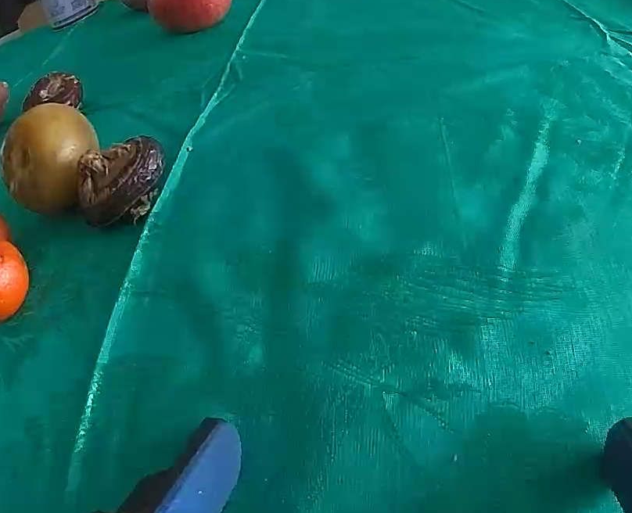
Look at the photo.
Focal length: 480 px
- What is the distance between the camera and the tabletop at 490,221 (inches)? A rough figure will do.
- It's 7 in away.
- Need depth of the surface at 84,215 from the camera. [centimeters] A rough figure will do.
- Roughly 20 cm from the viewpoint.
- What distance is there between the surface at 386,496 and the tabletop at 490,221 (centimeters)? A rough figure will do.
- Roughly 11 cm.
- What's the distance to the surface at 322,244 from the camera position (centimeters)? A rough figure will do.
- It's roughly 18 cm from the lens.
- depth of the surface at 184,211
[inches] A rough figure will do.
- Roughly 8 in from the viewpoint.
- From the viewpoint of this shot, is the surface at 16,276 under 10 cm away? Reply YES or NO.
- NO
